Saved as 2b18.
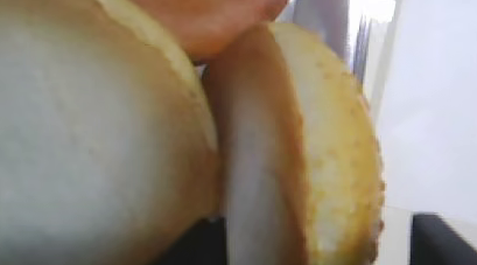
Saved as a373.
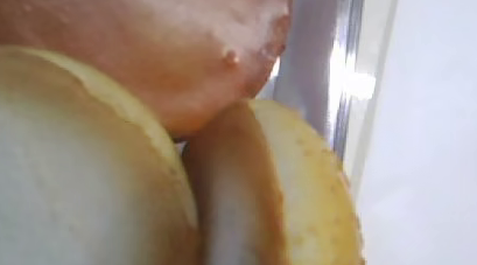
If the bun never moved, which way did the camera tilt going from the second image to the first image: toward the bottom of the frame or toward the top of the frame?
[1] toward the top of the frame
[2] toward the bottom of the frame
[2]

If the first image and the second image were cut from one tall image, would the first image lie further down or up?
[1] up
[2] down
[2]

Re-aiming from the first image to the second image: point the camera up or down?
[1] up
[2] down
[1]

